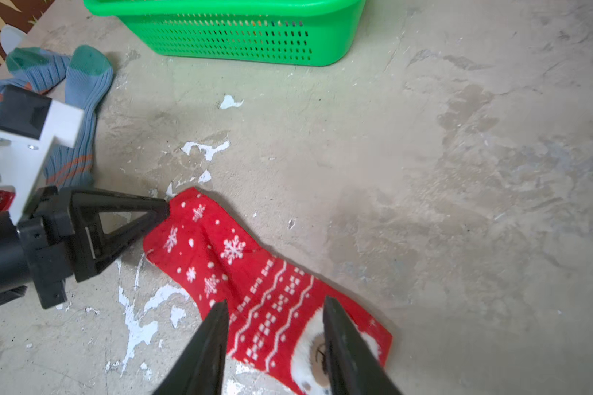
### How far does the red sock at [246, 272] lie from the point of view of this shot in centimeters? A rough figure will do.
21

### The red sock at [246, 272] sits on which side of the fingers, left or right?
left

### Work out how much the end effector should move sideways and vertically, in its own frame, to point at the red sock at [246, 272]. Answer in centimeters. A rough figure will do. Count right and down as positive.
(-2, 8)

